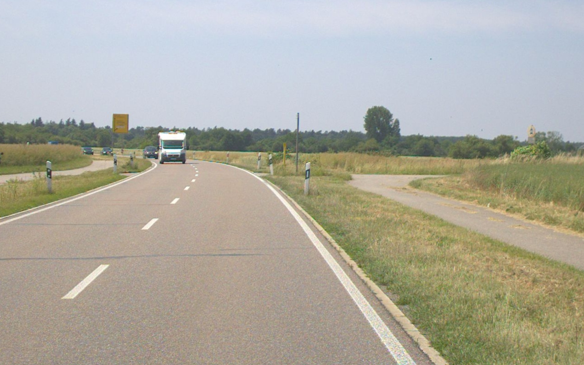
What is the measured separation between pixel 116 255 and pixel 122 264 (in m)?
1.67

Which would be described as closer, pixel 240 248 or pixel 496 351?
pixel 496 351

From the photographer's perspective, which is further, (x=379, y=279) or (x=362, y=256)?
(x=362, y=256)

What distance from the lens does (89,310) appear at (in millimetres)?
13975

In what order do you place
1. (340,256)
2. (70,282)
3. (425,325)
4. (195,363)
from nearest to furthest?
(195,363) → (425,325) → (70,282) → (340,256)

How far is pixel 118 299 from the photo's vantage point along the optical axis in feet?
49.2

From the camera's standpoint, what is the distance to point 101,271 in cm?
1818

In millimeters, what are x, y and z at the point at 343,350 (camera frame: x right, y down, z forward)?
(376, 1214, 11446)

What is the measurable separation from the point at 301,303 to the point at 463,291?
5.36ft

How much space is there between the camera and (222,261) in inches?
779

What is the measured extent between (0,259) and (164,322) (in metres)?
7.11

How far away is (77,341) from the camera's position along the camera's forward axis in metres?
11.9

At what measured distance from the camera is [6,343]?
11746 mm

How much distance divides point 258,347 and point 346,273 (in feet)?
21.6

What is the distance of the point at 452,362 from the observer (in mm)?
11045

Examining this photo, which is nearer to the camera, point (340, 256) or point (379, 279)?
point (379, 279)

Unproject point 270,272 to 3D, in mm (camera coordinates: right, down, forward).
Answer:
(-245, 1025, 18044)

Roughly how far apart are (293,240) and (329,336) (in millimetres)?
11649

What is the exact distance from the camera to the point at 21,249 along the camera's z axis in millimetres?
21728

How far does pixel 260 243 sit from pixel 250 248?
1046mm

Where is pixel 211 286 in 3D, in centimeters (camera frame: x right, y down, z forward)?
(-83, 107, 1627)

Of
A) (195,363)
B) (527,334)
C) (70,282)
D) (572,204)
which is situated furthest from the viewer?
(572,204)

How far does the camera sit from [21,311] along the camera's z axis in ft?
46.2
